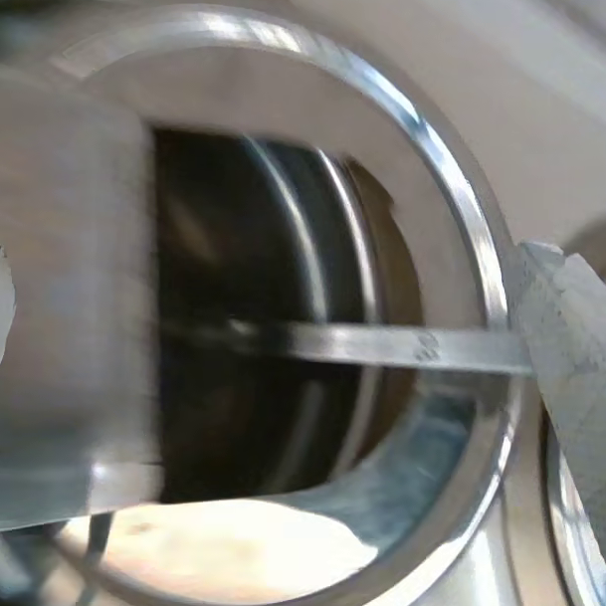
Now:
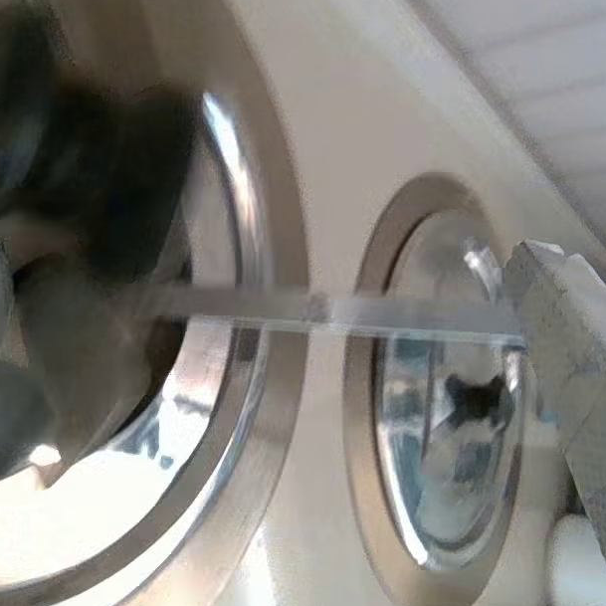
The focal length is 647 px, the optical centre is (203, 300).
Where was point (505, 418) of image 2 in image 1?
out of view
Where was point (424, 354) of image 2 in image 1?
out of view
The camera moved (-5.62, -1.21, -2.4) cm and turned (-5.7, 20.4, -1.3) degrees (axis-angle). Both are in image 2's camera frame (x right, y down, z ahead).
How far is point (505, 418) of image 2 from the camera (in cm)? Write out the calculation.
Same point in image 1: out of view, so can't triangulate
Estimated depth ≈ 52.7 cm
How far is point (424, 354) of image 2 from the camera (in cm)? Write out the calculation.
Same point in image 1: out of view, so can't triangulate
Estimated depth ≈ 42.5 cm
